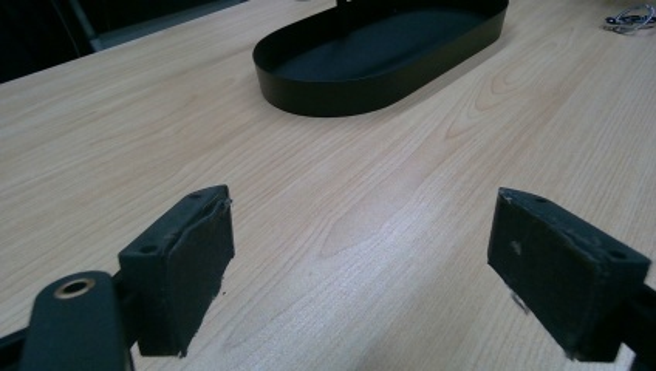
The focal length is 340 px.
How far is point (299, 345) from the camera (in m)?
0.141
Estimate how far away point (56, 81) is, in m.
0.381
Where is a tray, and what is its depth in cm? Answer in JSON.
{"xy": [372, 93], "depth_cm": 25.9}
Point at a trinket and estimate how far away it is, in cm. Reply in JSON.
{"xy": [630, 17], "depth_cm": 35.0}
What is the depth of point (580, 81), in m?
0.271
